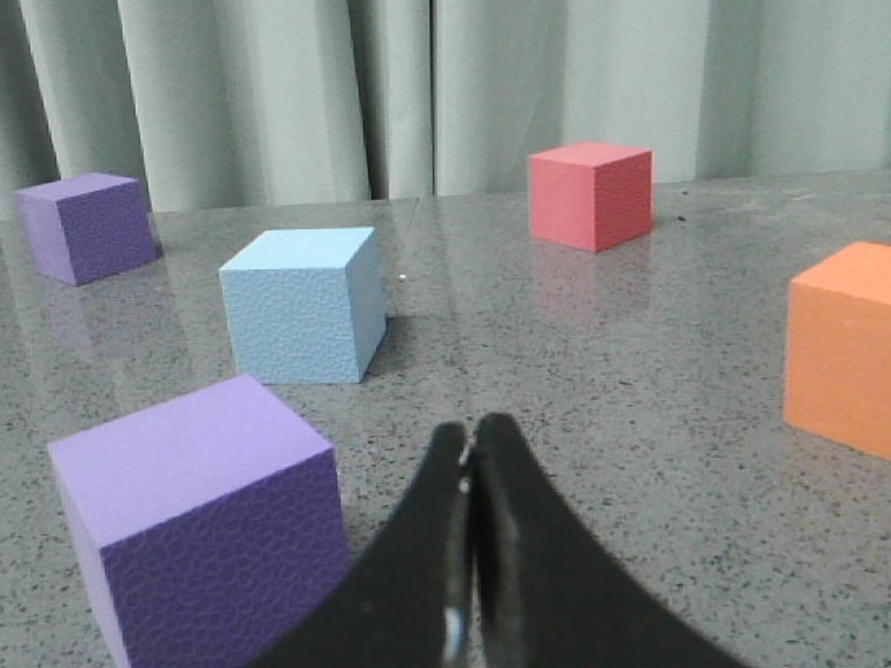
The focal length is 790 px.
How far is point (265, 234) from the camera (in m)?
0.416
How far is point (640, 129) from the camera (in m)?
0.704
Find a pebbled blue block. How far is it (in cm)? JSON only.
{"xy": [305, 304], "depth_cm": 36.9}
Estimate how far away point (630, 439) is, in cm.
31.8
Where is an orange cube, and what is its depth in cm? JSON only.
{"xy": [888, 355], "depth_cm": 28.2}
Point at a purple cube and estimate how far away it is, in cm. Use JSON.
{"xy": [207, 533], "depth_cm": 19.8}
